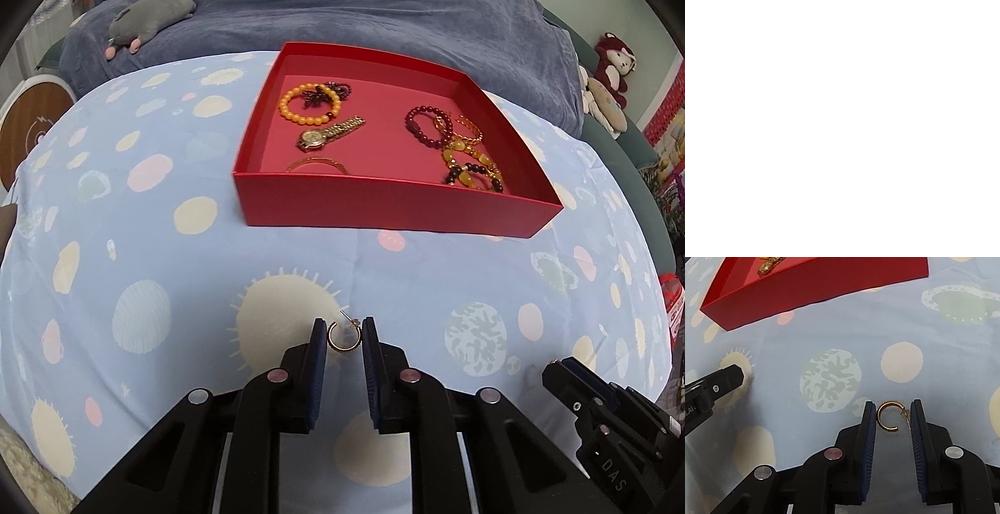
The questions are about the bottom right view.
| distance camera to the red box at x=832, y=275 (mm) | 176 |
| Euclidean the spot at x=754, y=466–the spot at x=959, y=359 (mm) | 178 |
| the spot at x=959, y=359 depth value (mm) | 139 |
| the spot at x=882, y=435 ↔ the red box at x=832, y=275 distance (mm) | 129 |
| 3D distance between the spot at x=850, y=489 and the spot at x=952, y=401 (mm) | 94 |
